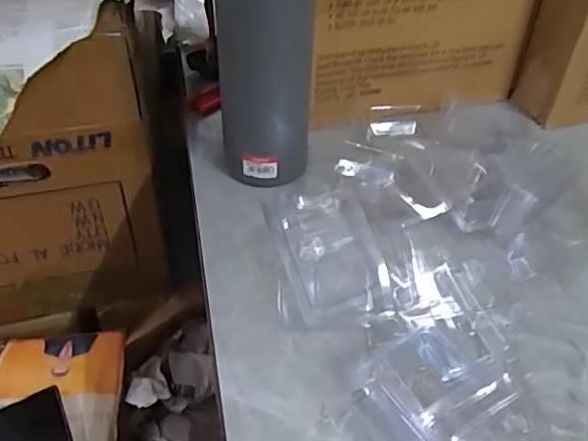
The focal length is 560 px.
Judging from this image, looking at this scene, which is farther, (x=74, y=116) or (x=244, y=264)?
(x=74, y=116)

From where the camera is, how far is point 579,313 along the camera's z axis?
0.446 metres

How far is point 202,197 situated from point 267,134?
0.294 feet

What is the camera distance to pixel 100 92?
61.7 cm

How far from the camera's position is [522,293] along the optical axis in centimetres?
45.6

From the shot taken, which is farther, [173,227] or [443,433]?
[173,227]

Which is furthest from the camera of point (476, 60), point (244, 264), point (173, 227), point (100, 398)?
point (173, 227)

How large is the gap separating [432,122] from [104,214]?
42.6cm

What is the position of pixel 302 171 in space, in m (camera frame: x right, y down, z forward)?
(0.009, -0.049, 0.550)

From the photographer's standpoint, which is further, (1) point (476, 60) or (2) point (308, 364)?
(1) point (476, 60)

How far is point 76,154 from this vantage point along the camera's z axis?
65.7cm

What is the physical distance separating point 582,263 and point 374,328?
200 millimetres

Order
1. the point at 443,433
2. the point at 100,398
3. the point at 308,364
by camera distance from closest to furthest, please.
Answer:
the point at 443,433, the point at 308,364, the point at 100,398

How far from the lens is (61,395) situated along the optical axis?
0.691m

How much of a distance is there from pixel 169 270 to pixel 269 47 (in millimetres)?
437

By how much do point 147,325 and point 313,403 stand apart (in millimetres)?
401

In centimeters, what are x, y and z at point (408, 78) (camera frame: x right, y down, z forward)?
(12.9, -15.9, 60.9)

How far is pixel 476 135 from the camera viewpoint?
58.5cm

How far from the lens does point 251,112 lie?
1.730ft

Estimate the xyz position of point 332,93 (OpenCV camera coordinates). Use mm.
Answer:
(42, -139, 601)

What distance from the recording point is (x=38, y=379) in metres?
0.702

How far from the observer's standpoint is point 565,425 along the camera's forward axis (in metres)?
0.388

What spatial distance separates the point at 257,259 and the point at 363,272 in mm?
89
